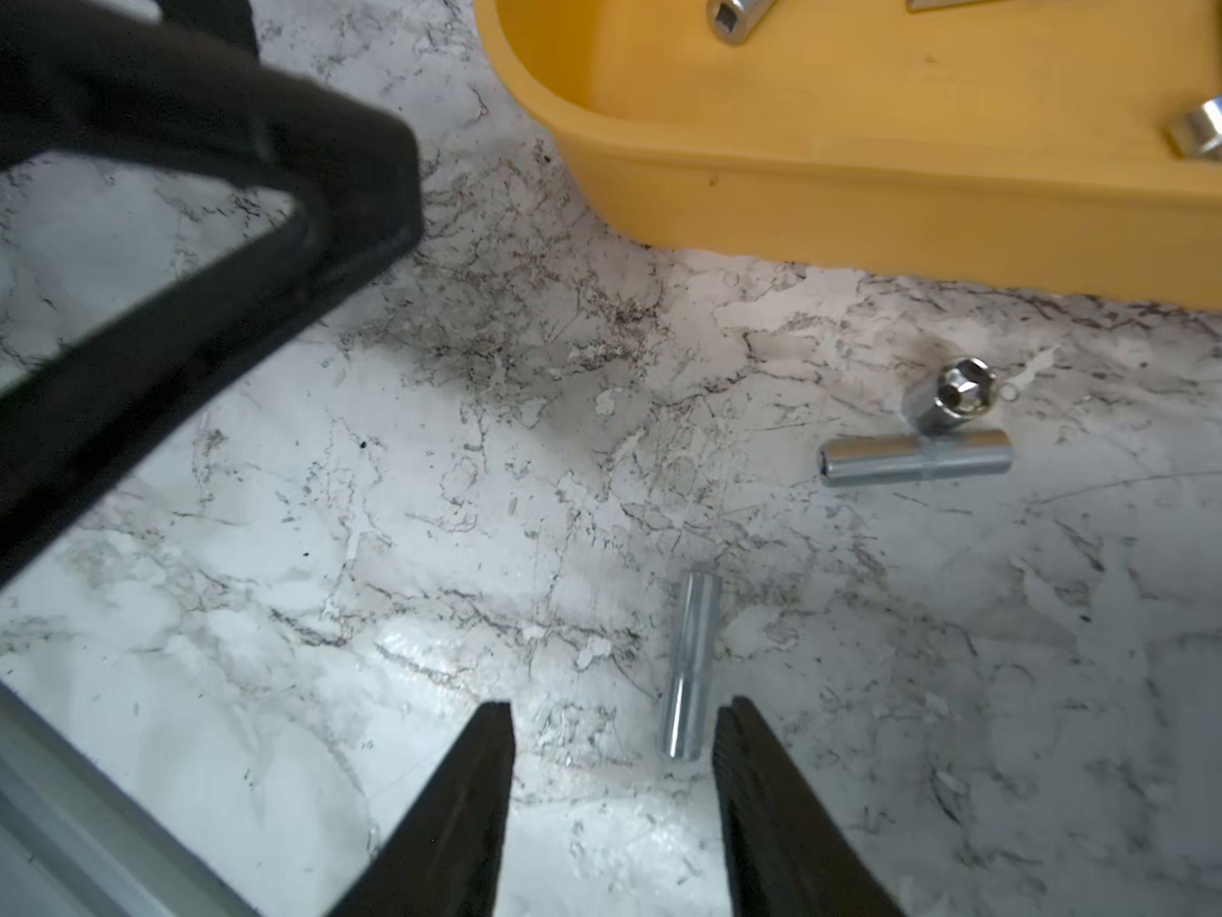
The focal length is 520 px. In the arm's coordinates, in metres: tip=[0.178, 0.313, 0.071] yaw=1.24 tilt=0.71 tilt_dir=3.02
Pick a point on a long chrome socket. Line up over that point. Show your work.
Long chrome socket: pixel (687, 702)
Where the gripper would land: (653, 676)
Offset right in the picture: about 0.010 m
Offset up in the picture: about -0.004 m
Picture right, in the arm's axes = (cos(yaw), sin(yaw)) = (cos(1.24), sin(1.24)) = (0.325, 0.946)
Picture up, in the arm's axes = (-sin(yaw), cos(yaw)) = (-0.946, 0.325)
Move = offset right * picture right + offset up * picture up = 0.010 * (0.325, 0.946) + (-0.004) * (-0.946, 0.325) = (0.007, 0.008) m
Target = tip + move = (0.178, 0.313) + (0.007, 0.008) = (0.185, 0.321) m
Distance to move = sqrt(0.007^2 + 0.008^2) = 0.011 m
Lined up before the move (within 0.02 m)? 0.011 < 0.02, so yes
